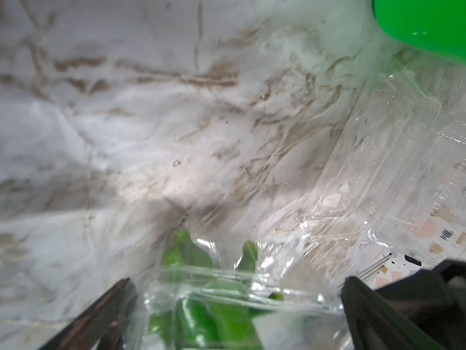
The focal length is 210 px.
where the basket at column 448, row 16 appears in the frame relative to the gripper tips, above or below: above
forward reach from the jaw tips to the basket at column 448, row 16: 66 millimetres
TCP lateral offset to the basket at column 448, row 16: right: 105 millimetres
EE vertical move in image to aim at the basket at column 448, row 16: up
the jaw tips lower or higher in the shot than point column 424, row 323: higher
